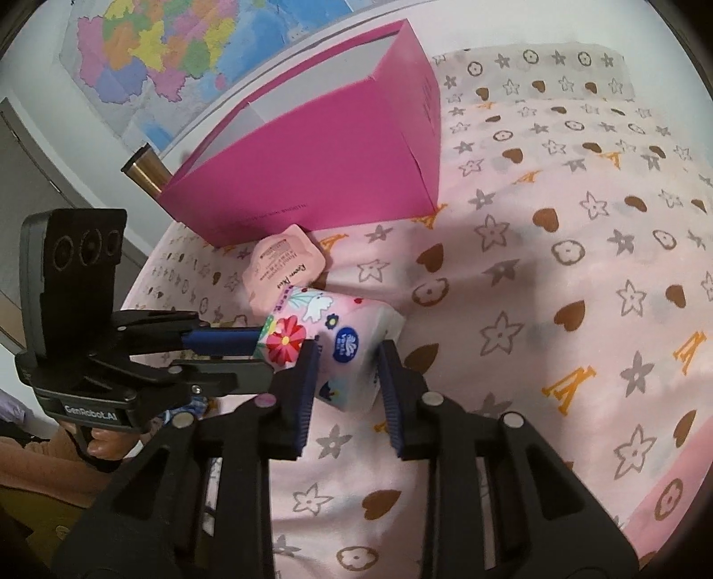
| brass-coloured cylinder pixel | (143,172) |
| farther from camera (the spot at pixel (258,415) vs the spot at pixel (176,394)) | The spot at pixel (176,394). |
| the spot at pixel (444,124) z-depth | 0.243 metres. |
